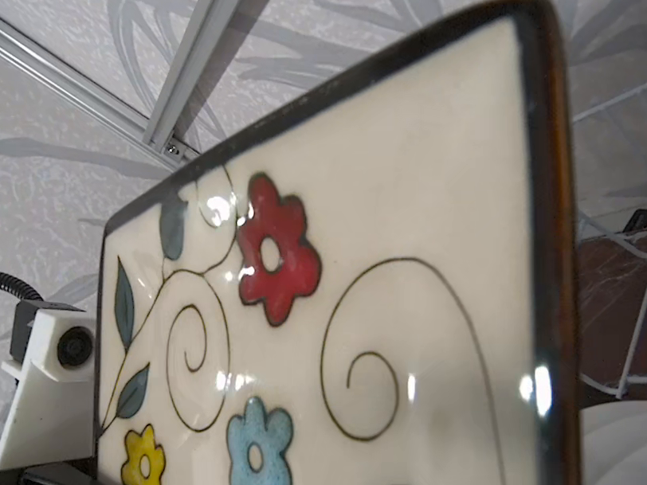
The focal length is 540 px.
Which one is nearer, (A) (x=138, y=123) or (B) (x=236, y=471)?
(B) (x=236, y=471)

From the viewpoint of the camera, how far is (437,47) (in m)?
0.11

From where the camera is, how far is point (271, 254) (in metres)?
0.15

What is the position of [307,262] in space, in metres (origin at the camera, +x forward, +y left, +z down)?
(0.137, 0.005, 0.006)

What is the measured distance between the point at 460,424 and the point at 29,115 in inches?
31.57

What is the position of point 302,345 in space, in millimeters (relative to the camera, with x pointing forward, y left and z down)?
(135, 6, 25)

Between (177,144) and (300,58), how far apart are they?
0.30 metres

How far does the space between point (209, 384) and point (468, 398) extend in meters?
0.10

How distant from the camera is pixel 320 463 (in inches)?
4.95

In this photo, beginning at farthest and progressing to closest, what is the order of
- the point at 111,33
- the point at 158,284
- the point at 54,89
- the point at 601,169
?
the point at 54,89
the point at 111,33
the point at 601,169
the point at 158,284

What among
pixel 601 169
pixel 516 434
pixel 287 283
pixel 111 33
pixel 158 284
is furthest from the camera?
pixel 111 33

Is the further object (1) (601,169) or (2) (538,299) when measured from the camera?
(1) (601,169)

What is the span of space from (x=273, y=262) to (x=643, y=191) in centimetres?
47.4

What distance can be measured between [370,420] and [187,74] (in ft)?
1.77

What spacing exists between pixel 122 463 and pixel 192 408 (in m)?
0.07

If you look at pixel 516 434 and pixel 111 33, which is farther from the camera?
pixel 111 33

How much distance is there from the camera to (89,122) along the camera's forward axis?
2.551ft

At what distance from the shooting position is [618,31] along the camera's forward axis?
0.42 m

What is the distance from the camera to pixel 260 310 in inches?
5.99

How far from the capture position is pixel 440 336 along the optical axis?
10.1cm

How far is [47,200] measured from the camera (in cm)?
73.3

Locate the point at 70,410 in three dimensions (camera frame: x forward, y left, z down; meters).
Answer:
(0.250, 0.127, 0.079)

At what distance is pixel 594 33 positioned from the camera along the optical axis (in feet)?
1.39
